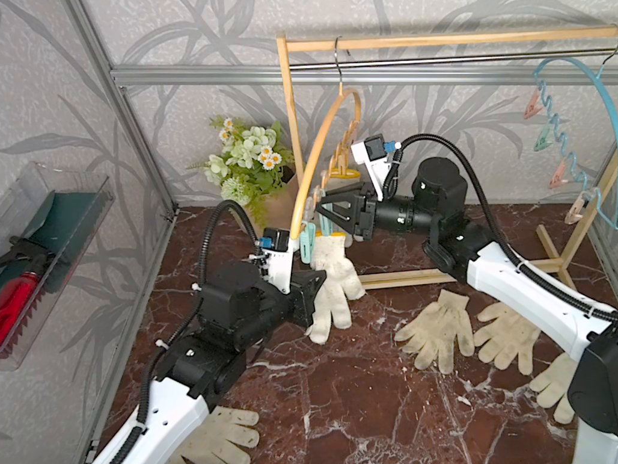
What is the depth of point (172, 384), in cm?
50.1
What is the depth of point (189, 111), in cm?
104.9
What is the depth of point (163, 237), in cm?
121.9
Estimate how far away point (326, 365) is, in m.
0.935
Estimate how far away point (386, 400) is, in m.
0.886
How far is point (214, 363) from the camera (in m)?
0.520
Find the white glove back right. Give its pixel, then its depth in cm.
(431, 334), 97.1 cm
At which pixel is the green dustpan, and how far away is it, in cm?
(62, 219), 76.6 cm
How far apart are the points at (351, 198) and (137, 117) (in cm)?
68.1
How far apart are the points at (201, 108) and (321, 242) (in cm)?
54.8
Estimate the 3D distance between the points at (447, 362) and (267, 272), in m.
0.485
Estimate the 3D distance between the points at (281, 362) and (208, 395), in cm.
43.9
